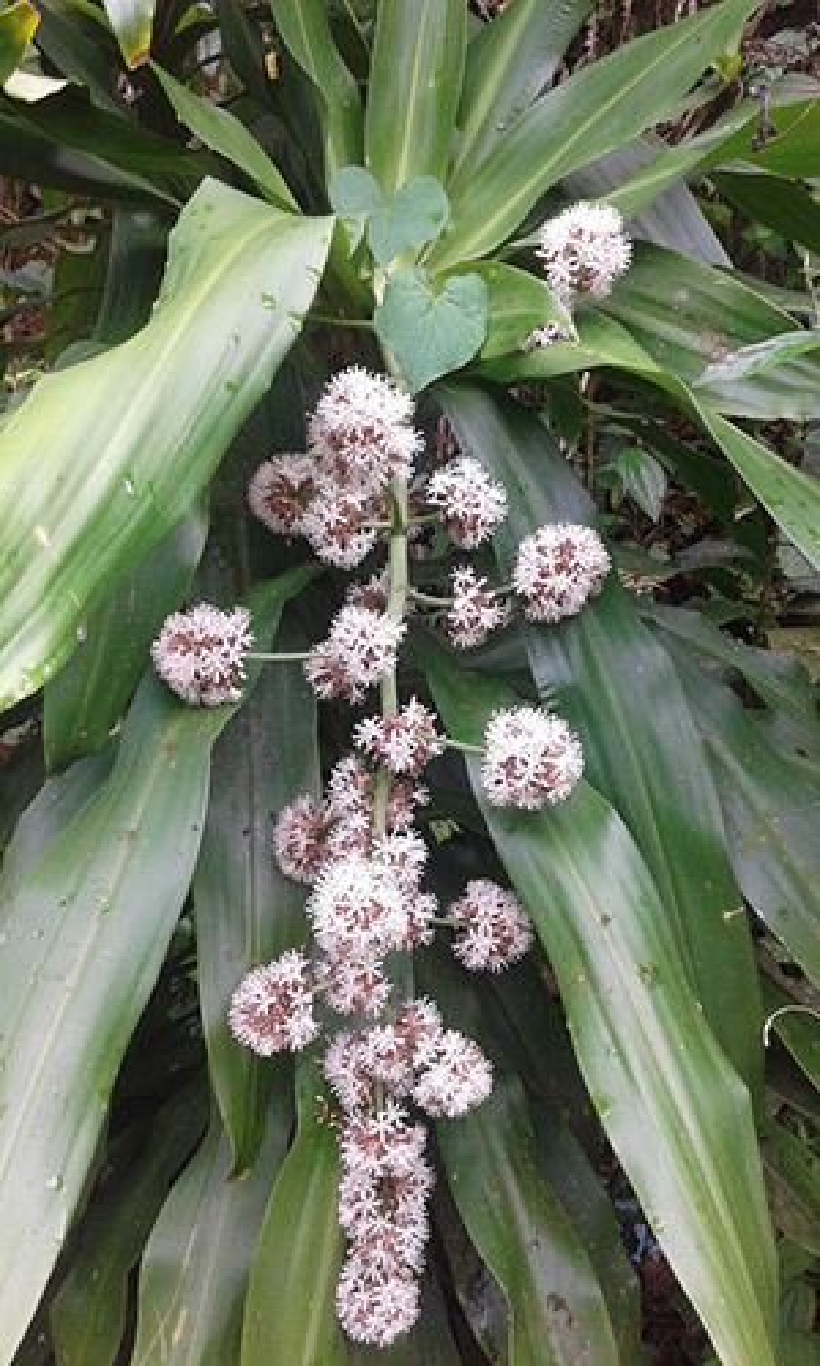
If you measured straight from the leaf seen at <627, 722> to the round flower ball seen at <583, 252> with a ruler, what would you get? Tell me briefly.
Just about 8.0 inches.

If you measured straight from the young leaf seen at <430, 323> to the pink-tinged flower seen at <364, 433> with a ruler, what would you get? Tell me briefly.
Just about 2.0 inches.

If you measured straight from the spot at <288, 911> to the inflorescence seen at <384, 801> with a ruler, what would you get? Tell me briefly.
Just about 2.6 inches.

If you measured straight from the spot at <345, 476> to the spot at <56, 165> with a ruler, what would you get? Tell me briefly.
Just about 9.6 inches.

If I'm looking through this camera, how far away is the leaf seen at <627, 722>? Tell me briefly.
25.5 inches from the camera.

